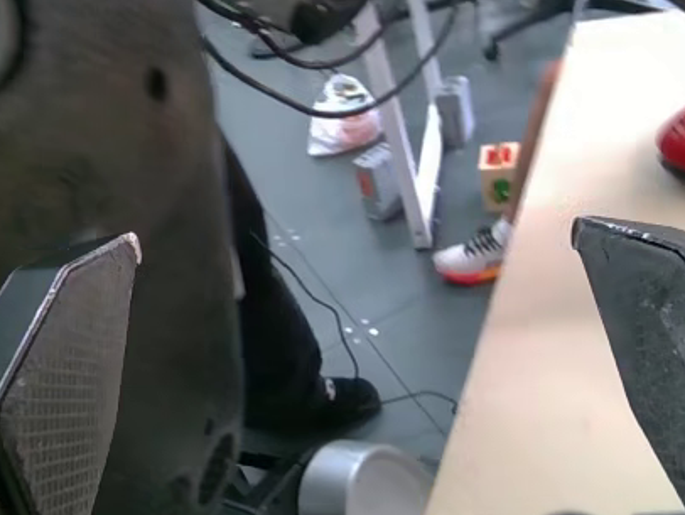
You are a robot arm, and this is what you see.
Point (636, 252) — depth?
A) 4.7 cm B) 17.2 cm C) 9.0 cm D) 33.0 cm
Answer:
C)
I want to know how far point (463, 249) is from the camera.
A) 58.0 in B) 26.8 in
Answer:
A)
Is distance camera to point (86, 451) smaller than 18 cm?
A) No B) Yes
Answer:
B)
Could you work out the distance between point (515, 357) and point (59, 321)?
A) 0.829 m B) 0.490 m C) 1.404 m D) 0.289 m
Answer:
D)
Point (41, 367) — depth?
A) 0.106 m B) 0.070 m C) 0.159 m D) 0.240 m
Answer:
B)
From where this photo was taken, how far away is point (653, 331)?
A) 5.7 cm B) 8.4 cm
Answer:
B)
